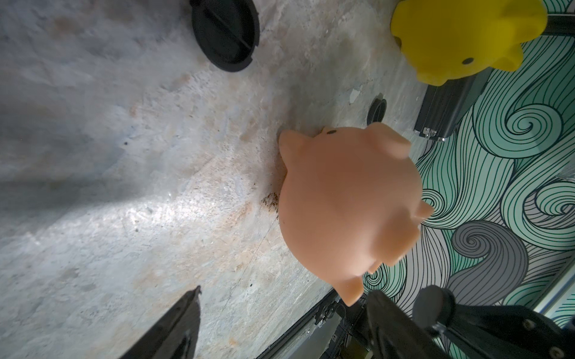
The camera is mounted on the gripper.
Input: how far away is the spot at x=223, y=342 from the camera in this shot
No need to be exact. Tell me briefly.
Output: Approximately 23 centimetres.
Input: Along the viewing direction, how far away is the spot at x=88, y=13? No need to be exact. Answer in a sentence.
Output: That's 7 centimetres.
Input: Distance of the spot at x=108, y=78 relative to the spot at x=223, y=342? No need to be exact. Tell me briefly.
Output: Roughly 26 centimetres.
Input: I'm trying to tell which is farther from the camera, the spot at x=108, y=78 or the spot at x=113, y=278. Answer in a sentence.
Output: I think the spot at x=113, y=278.
